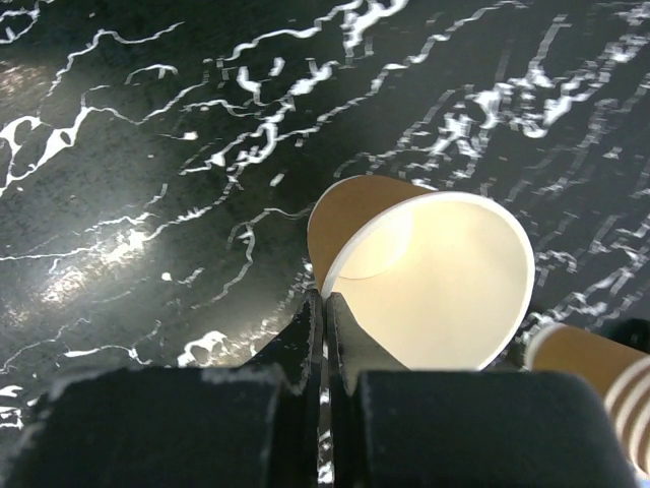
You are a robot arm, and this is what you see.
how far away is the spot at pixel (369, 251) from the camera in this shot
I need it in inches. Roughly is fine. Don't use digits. Eight inches
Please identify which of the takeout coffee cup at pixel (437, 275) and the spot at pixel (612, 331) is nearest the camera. The takeout coffee cup at pixel (437, 275)
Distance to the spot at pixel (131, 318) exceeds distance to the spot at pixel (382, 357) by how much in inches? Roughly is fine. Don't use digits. Seven inches
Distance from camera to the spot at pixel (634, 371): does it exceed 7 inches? Yes
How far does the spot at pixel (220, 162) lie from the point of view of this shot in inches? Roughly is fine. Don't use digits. Ten inches
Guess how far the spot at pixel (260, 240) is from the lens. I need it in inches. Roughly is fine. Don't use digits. Eleven inches
